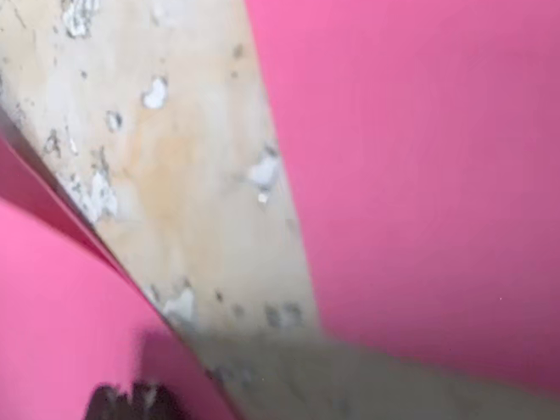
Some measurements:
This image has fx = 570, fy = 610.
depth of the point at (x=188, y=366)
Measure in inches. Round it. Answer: ~4 in
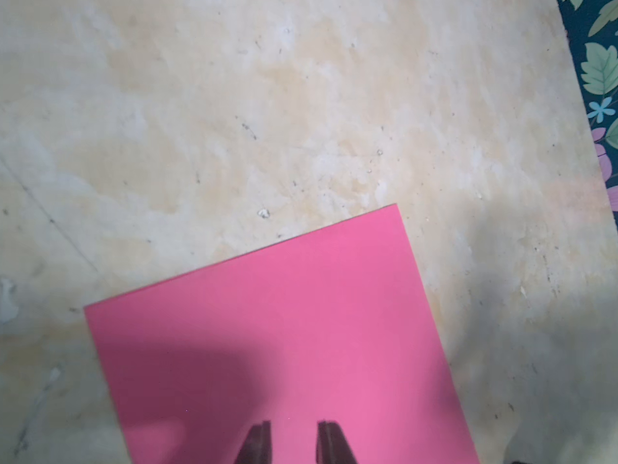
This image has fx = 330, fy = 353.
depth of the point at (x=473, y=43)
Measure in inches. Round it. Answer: ~11 in
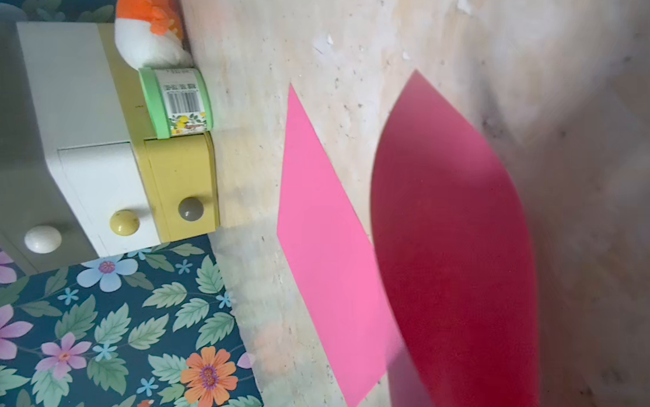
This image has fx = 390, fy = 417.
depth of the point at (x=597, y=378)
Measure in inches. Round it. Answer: ~3 in
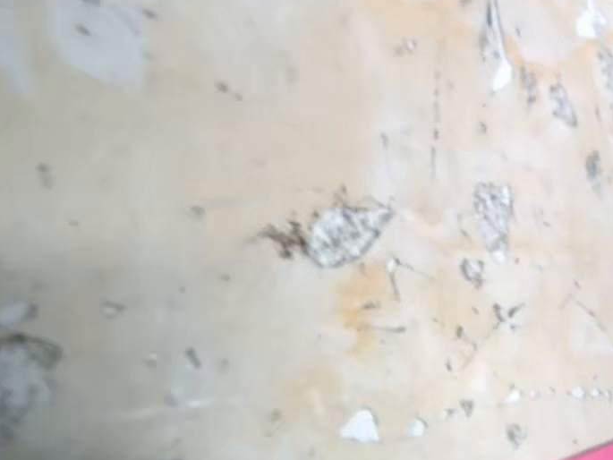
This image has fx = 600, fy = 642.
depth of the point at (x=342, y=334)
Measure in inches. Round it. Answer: ~4 in
